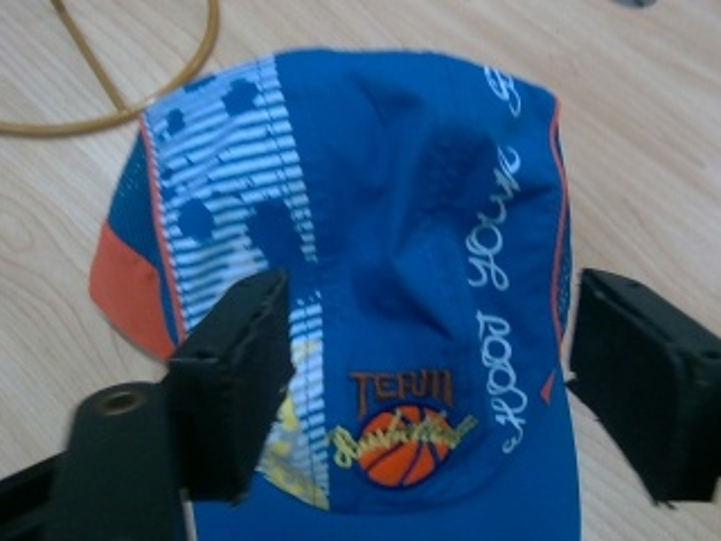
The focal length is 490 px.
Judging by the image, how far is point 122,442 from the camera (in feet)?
0.196

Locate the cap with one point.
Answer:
(388, 246)

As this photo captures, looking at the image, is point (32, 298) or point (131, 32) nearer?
point (32, 298)

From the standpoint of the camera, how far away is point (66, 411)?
0.200 metres

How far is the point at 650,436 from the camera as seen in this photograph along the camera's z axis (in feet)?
0.237

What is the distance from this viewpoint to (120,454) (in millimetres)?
58

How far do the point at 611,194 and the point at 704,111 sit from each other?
0.326 ft

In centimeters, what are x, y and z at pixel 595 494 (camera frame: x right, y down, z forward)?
(10.2, 9.7, 20.3)

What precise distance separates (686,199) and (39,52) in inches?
13.96

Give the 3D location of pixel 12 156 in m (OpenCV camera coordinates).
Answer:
(-0.162, -0.053, 0.237)

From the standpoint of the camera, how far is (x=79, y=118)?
24.7 cm

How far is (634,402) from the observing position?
0.077 meters

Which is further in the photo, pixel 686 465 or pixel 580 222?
pixel 580 222

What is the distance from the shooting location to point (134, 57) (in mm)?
263

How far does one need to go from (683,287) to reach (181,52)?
0.293 metres

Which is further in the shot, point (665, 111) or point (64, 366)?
point (665, 111)

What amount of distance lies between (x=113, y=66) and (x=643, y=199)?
11.47 inches

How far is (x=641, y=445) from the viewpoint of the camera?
0.246 feet

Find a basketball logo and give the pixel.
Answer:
[406,440]
